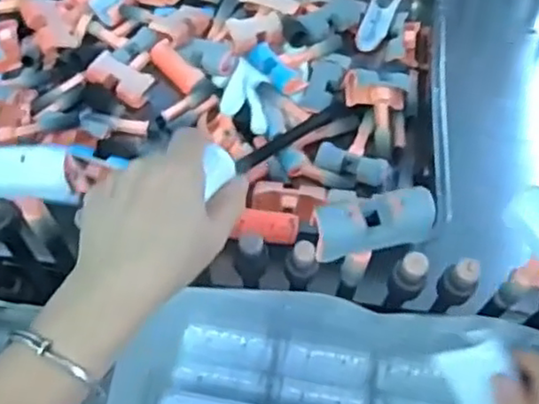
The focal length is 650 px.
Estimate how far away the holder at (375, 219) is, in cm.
40.5
